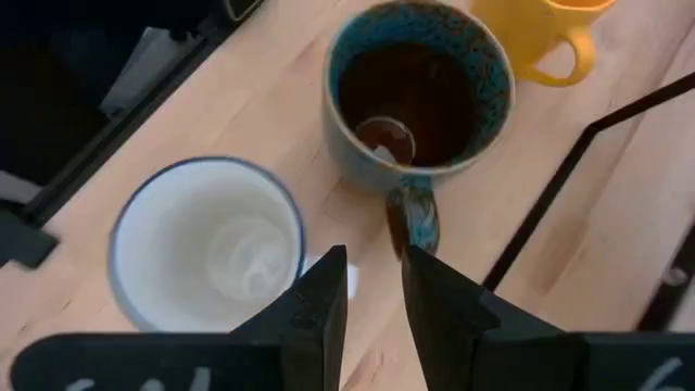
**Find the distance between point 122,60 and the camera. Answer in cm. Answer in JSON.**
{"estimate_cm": 27.6}

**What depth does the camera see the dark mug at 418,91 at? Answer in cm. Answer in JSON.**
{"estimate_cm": 23.9}

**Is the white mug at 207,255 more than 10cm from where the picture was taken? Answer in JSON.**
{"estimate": true}

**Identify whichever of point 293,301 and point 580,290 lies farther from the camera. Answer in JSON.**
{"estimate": "point 580,290"}

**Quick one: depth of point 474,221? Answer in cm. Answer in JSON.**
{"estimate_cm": 28.1}

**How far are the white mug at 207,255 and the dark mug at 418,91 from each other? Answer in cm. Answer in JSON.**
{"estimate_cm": 18.4}

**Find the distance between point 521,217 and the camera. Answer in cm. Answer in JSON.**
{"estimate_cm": 28.6}

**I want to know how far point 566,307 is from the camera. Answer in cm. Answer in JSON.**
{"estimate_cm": 27.5}

